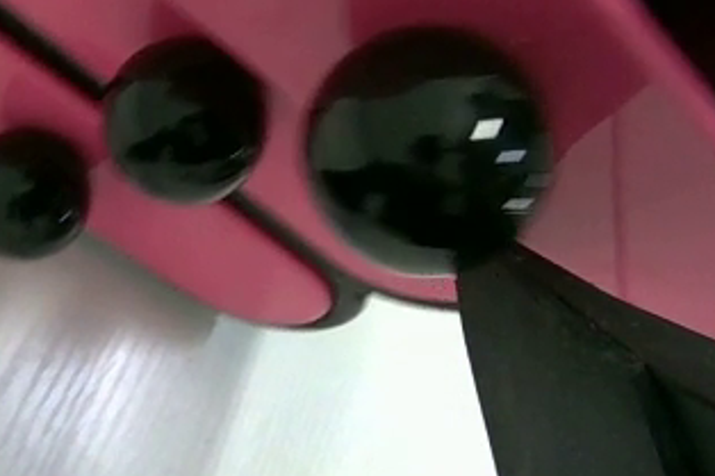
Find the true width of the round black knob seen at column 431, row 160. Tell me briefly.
Just about 0.028 meters.
